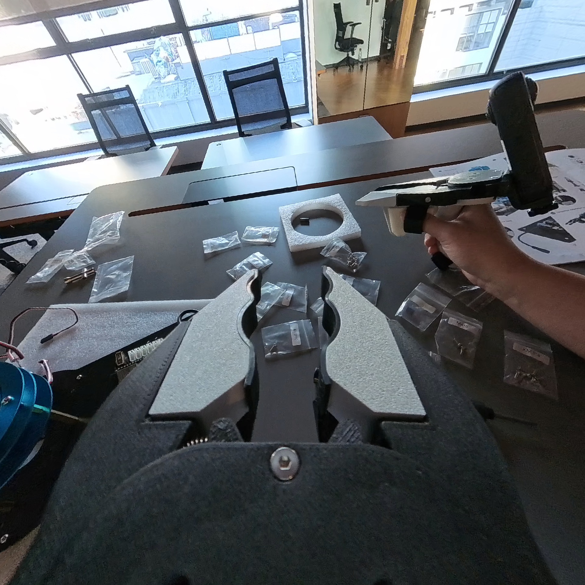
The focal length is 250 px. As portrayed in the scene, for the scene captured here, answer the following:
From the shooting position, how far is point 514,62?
2833 mm

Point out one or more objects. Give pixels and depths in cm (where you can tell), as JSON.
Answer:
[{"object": "blue metal disc", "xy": [19, 411], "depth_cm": 20.1}, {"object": "small clear bag", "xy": [289, 338]}, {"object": "dark matte table", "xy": [164, 253], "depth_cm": 43.5}, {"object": "printed paper sheet", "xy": [563, 234], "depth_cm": 34.1}, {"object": "thin foam sheet", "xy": [104, 326], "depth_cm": 34.0}]

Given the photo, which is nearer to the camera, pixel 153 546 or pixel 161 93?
pixel 153 546

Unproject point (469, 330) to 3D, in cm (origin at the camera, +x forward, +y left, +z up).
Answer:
(27.2, -19.6, -4.2)

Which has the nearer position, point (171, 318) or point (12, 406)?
point (12, 406)

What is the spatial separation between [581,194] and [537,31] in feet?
13.58

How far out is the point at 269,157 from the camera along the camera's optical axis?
1546mm

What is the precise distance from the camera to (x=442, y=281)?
32.2cm

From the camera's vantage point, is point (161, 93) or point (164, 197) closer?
point (164, 197)

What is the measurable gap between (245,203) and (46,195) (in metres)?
1.89

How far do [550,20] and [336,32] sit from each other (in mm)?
2488

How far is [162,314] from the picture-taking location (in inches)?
13.44

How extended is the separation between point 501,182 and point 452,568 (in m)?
0.31

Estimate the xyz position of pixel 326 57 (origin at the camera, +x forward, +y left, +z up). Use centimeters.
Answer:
(222.0, -30.4, 212.9)

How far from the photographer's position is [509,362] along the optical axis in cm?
24.9

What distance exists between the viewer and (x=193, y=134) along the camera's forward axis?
3073 millimetres

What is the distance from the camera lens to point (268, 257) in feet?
1.30

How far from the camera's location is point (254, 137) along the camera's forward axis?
5.942 ft
